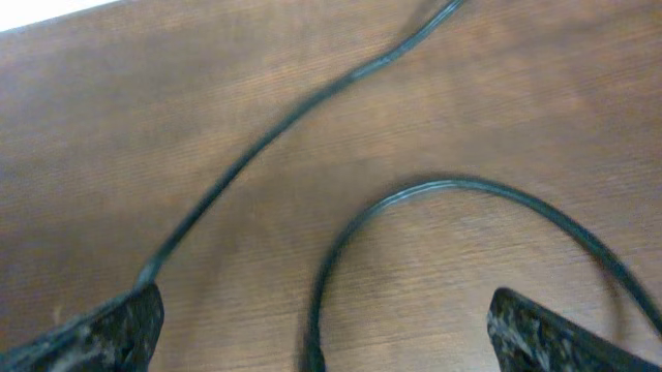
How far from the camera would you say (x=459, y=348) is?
0.144 m

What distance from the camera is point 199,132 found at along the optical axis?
7.55 inches

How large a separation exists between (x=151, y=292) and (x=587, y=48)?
0.224 meters

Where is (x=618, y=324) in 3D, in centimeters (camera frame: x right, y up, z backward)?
(12.1, -5.8, -13.8)

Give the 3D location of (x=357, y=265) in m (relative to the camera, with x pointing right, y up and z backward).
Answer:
(0.014, -0.038, -0.160)

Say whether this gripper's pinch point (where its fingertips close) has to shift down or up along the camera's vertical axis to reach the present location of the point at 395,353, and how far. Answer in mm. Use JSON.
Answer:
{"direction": "down", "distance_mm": 40}

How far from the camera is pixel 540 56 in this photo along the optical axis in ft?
0.574

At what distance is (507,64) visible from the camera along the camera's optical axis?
17.6 centimetres

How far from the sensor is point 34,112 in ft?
0.700

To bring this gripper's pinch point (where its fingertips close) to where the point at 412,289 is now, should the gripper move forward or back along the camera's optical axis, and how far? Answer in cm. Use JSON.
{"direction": "forward", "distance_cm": 5.9}

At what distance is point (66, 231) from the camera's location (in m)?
0.187

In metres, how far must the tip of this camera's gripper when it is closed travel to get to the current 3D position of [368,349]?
0.069

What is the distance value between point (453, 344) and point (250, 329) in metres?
0.092

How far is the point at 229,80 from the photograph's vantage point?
198 millimetres

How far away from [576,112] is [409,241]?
0.106 meters

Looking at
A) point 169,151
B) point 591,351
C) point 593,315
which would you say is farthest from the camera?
point 169,151

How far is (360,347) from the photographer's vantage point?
15.0 cm

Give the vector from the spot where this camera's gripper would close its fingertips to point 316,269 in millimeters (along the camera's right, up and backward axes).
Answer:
(-6, -6, -67)

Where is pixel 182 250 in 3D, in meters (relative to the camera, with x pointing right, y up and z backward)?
(-0.076, -0.034, -0.174)

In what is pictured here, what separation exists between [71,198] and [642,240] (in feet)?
0.951

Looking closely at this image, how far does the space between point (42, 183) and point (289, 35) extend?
171mm

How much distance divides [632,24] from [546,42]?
4.2 cm

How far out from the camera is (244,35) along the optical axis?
20.5 cm

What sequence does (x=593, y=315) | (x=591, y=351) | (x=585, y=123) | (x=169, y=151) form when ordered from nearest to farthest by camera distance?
(x=591, y=351) < (x=593, y=315) < (x=585, y=123) < (x=169, y=151)

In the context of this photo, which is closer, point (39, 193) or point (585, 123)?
point (585, 123)

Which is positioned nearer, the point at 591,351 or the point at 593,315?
the point at 591,351

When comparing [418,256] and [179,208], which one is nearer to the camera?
[418,256]
